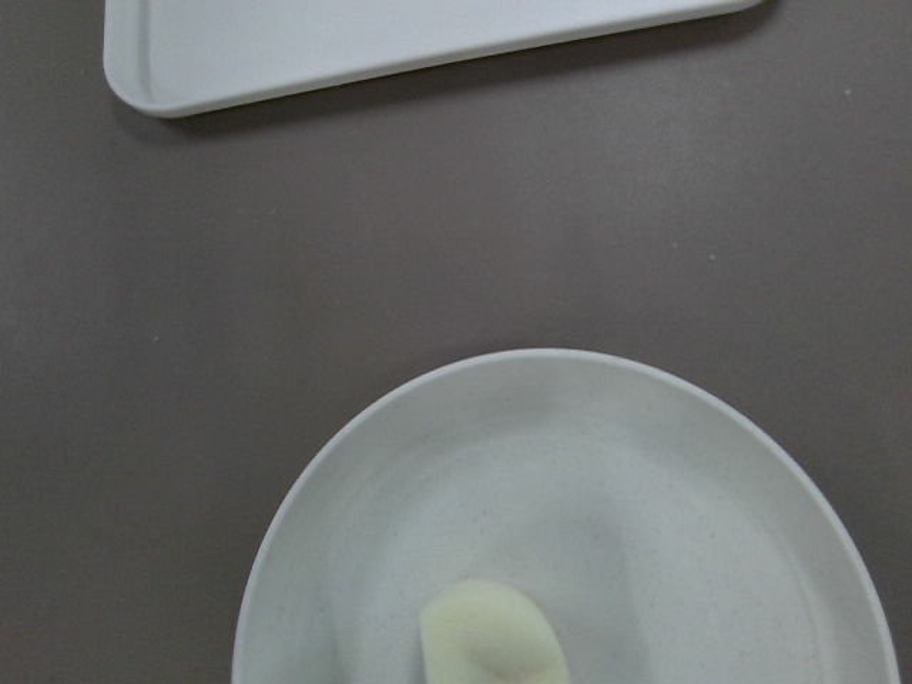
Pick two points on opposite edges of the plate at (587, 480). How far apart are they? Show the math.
Physical size ≈ 17.6 cm
Opposite edges: (275, 517), (835, 517)
Apparent size = 835 − 275 = 560 px
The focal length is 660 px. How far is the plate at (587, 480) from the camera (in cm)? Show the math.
Depth = focal length × physical size ÷ apparent size = 660 × 17.6 ÷ 560 = 20.7 cm
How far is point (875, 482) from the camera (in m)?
0.22
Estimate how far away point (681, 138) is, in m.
0.26
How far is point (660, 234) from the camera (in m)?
0.26
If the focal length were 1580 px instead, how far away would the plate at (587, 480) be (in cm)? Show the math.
Depth = focal length × physical size ÷ apparent size = 1580 × 17.6 ÷ 560 = 49.7 cm
